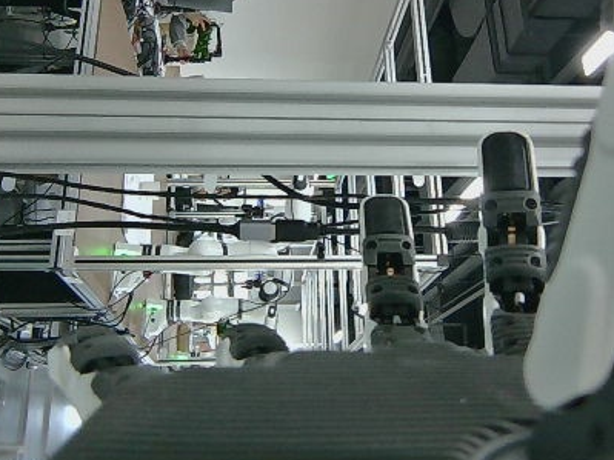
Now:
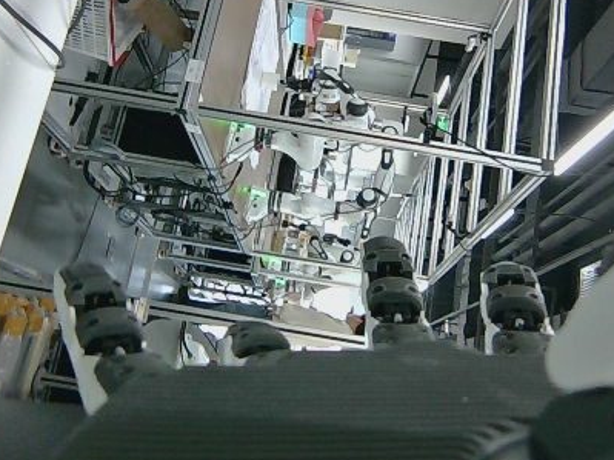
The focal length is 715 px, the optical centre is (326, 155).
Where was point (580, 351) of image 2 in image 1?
on the gripper
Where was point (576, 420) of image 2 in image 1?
on the gripper
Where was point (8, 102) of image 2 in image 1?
out of view
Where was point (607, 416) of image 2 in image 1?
on the gripper
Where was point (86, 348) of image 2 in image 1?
on the gripper
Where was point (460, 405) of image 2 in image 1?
on the gripper
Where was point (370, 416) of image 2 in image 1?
on the gripper
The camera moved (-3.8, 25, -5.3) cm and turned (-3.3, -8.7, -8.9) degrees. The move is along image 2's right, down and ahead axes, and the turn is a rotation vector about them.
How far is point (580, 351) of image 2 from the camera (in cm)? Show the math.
In image 1: it moves with the camera, so can't triangulate
Estimated depth ≈ 10.4 cm
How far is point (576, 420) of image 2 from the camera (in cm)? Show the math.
In image 1: it moves with the camera, so can't triangulate
Estimated depth ≈ 9.8 cm
